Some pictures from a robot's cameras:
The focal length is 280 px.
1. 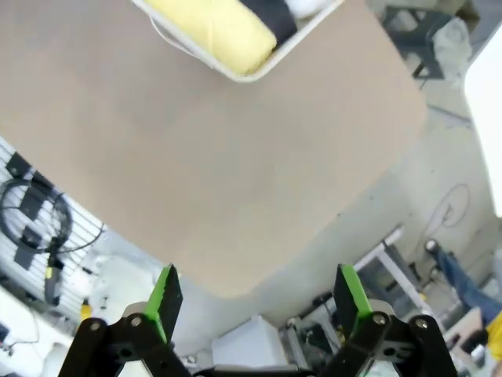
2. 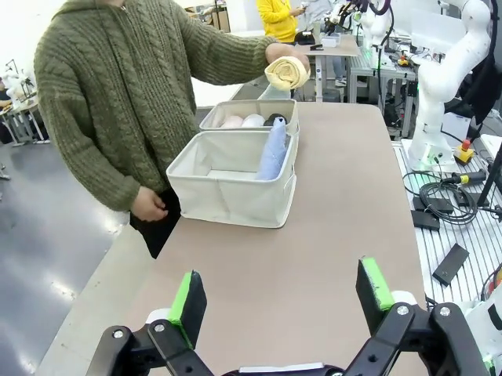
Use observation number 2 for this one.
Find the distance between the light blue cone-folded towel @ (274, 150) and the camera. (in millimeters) The camera is separated from the light blue cone-folded towel @ (274, 150) by 673 mm.
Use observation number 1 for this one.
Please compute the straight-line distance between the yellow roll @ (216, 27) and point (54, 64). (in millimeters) The estimated distance from point (54, 64) to the yellow roll @ (216, 27) is 277 mm.
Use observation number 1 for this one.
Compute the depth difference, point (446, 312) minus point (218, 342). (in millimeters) Point (446, 312) is farther from the camera than point (218, 342) by 869 mm.
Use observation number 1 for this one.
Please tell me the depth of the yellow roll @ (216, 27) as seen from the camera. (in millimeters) The z-distance from the camera to the yellow roll @ (216, 27) is 280 mm.
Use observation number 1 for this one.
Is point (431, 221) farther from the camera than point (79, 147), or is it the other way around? Of the two, point (431, 221) and point (79, 147), the farther is point (431, 221).
